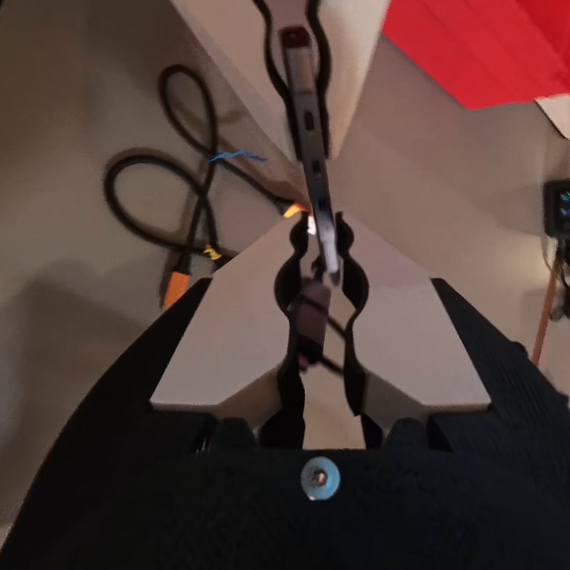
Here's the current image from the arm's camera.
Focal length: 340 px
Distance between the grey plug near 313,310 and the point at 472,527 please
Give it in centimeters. Approximately 10.8 centimeters.
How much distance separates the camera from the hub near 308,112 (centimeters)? Approximately 10.5 centimeters.
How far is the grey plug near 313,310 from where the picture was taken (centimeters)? Approximately 15.2 centimeters.
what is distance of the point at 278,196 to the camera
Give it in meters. Approximately 0.246 meters.
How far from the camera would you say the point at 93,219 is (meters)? Approximately 0.205 meters.
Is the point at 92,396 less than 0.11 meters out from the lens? Yes.
